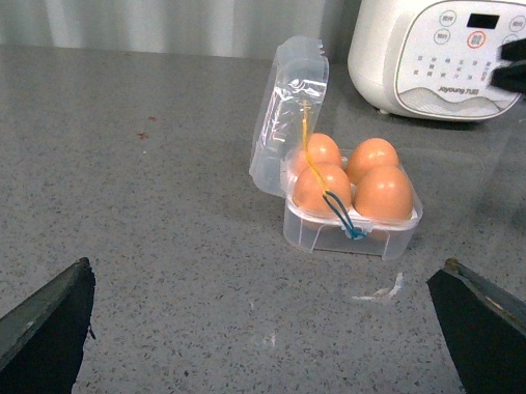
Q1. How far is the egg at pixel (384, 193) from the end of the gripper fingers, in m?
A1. 0.217

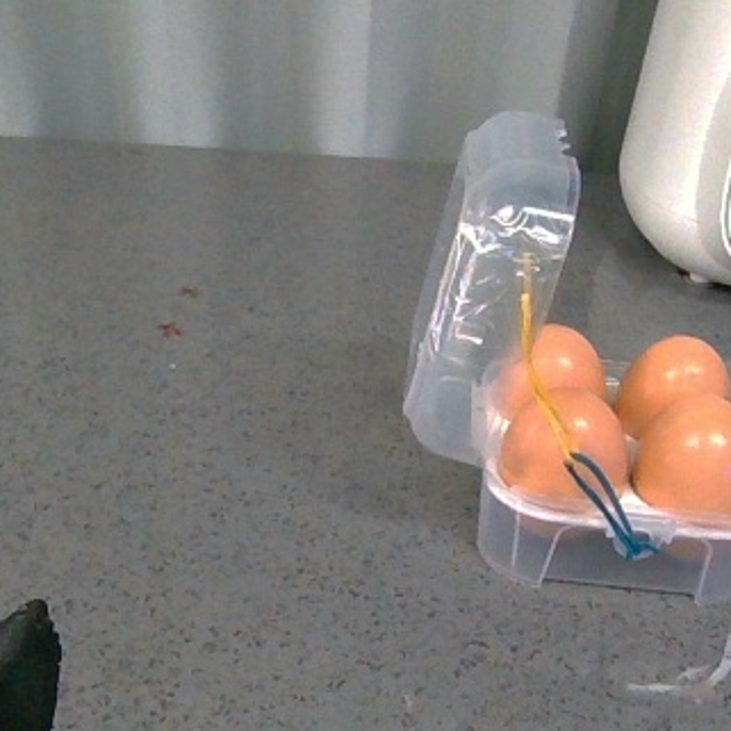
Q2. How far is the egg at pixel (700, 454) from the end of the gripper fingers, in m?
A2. 0.218

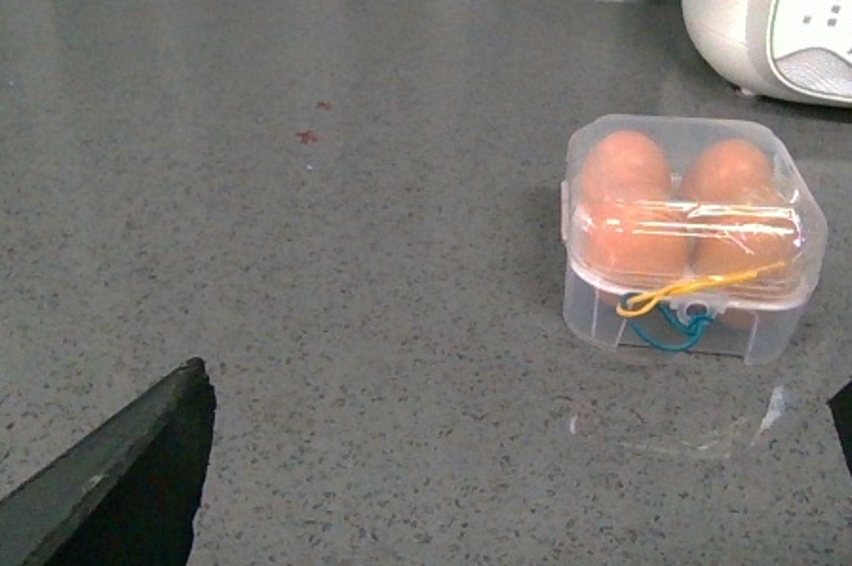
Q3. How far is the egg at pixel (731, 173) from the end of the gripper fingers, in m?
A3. 0.261

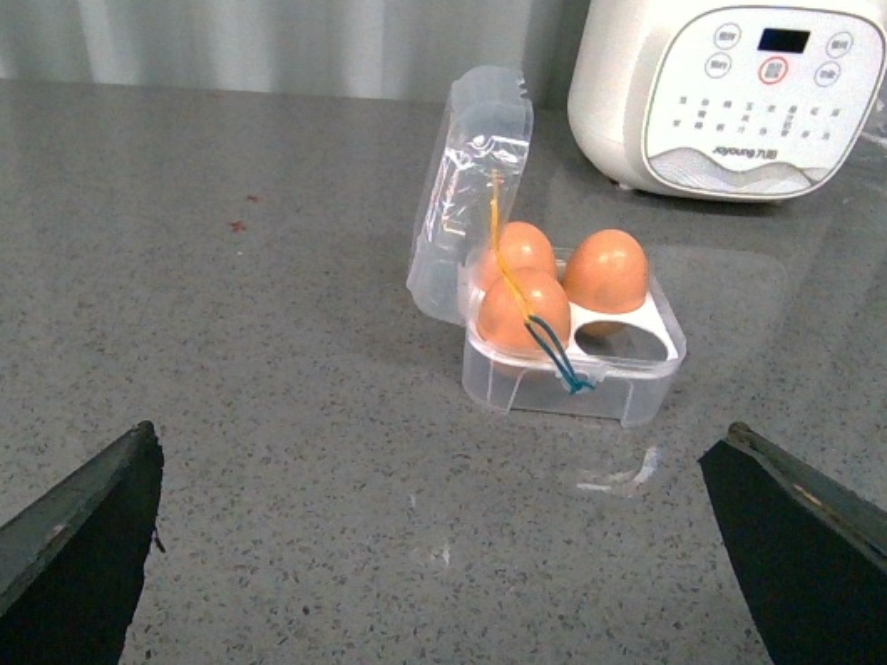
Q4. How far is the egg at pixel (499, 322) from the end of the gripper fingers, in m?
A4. 0.204

